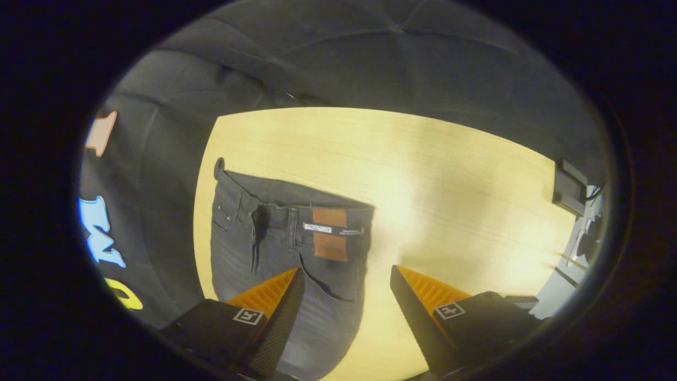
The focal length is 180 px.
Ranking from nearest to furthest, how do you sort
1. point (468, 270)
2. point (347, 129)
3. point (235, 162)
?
point (468, 270)
point (347, 129)
point (235, 162)

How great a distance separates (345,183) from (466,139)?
161mm

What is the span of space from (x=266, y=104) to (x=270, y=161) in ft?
2.029

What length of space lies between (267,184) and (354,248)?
18.0 centimetres

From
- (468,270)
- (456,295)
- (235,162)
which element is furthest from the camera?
(235,162)

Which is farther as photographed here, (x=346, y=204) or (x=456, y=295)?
(x=346, y=204)

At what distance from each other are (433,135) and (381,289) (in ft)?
0.718

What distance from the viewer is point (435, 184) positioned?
0.178m

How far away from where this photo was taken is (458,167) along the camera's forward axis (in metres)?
0.168

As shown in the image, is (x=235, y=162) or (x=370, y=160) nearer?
(x=370, y=160)

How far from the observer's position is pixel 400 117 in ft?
0.663

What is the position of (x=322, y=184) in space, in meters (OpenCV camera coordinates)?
(-0.021, -0.009, 0.241)

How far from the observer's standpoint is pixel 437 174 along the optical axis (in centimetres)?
17.8

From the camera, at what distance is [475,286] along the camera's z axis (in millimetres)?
136

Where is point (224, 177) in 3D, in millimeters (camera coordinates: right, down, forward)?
(-244, -38, 337)

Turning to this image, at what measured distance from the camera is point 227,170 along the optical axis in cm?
34.8

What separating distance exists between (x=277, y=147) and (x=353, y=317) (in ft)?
1.034

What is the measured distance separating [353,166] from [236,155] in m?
0.271

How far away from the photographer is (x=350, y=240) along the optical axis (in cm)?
19.4

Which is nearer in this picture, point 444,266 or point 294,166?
point 444,266

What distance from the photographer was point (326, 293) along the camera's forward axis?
0.660ft

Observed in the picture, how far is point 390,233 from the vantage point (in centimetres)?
19.4

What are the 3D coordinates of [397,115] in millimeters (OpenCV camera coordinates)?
(72, -108, 204)
